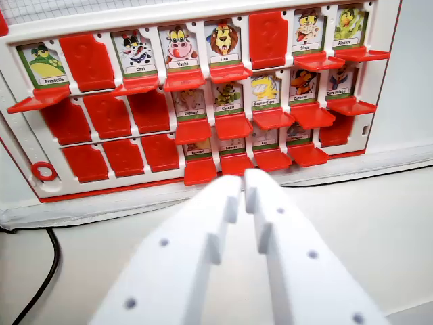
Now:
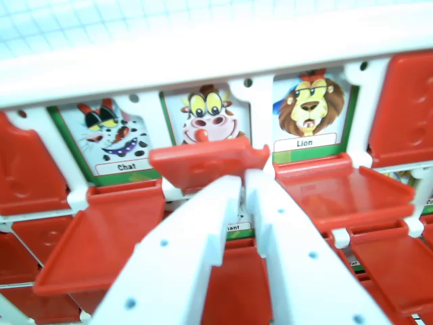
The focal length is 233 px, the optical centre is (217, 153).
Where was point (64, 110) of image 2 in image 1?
[115, 36]
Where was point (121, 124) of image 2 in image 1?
[139, 45]
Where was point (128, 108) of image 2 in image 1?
[144, 34]
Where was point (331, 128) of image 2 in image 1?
[235, 51]
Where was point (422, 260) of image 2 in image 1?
[283, 117]
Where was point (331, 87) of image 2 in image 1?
[230, 29]
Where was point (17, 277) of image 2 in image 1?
[76, 138]
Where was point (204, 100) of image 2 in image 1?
[176, 34]
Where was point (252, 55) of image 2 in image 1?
[193, 11]
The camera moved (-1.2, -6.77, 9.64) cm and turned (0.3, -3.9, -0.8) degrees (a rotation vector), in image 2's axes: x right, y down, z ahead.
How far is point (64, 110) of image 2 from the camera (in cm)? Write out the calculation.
In image 1: (115, 36)
Lens distortion: small
Corrected for the turn = (115, 36) rotated by (-0.3, 3.9, 0.8) degrees = (135, 39)
Parallax in x = 135 - 64 = 71 px
Pixels from centre = 135 - 217 = -82 px
Depth = (focal length · move right - pixels from centre · move ahead) / parallax = (233 · (-1.2) - (-82) · 9.64) / 71 = (-279.6 - (-790.48)) / 71 = 510.88 / 71 = 7.2 cm
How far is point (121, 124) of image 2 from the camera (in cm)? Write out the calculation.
In image 1: (139, 45)
Lens distortion: small
Corrected for the turn = (139, 45) rotated by (-0.3, 3.9, 0.8) degrees = (158, 48)
Parallax in y = 48 - 124 = -76 px
Pixels from centre = 48 - 153 = -105 px
Depth = (focal length · move down - pixels from centre · move ahead) / parallax = (233 · (-6.77) - (-105) · 9.64) / (-76) = (-1577.41 - (-1012.2)) / (-76) = -565.21 / (-76) = 7.4 cm
